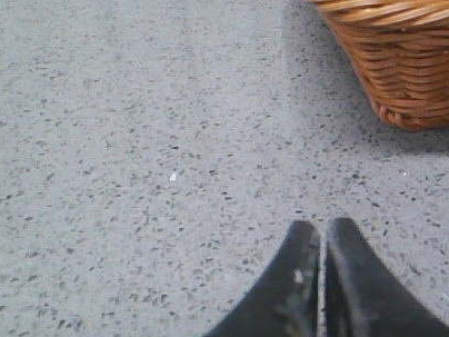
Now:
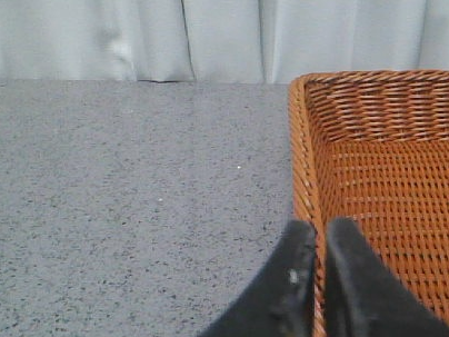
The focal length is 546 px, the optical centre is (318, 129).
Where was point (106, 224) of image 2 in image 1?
out of view
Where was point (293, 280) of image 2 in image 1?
on the gripper
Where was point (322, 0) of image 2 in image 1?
out of view
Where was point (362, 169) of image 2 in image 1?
out of view
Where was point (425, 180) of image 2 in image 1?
out of view
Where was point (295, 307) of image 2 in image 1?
on the gripper
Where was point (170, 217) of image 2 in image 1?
out of view
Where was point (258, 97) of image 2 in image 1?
out of view
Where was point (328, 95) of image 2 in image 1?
out of view
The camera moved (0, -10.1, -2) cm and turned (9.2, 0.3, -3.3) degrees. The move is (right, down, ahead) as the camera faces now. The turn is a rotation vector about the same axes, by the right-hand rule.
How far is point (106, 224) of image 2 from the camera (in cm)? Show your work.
Match in image 1: out of view, so can't triangulate
Depth by eye ≈ 38.6 cm
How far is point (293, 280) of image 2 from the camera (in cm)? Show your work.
Match in image 1: it moves with the camera, so can't triangulate
Depth by eye ≈ 8.4 cm
